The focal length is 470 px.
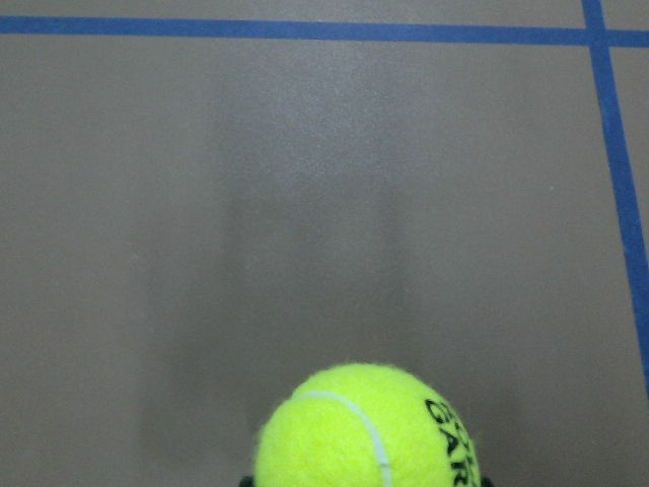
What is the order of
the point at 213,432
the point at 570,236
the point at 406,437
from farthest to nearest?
1. the point at 570,236
2. the point at 213,432
3. the point at 406,437

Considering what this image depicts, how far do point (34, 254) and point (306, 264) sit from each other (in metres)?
0.119

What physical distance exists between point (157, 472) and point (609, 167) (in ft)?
0.782

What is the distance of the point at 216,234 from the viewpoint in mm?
208

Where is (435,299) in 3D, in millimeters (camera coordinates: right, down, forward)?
(48, 25, 203)

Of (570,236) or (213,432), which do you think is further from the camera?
(570,236)

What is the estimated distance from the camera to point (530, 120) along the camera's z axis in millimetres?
225

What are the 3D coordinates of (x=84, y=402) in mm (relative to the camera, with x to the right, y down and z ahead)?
(-97, 65, 191)

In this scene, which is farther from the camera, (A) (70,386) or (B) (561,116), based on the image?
(B) (561,116)

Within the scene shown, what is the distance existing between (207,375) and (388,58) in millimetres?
170

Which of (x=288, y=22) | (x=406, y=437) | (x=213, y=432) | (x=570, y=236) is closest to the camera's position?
(x=406, y=437)

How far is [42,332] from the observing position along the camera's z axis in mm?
197

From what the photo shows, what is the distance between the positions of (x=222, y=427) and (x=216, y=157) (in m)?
0.117

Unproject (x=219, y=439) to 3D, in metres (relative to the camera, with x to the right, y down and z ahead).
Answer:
(-0.042, 0.079, 0.188)

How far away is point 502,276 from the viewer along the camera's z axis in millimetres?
206

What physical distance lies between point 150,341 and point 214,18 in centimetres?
15.9

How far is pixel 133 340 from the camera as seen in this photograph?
0.645 feet

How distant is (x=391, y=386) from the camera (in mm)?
126

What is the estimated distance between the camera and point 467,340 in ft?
0.652

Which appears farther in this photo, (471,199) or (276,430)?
(471,199)

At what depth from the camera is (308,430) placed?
120 millimetres

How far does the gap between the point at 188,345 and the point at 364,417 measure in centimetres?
10.4

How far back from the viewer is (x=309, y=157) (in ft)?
0.715
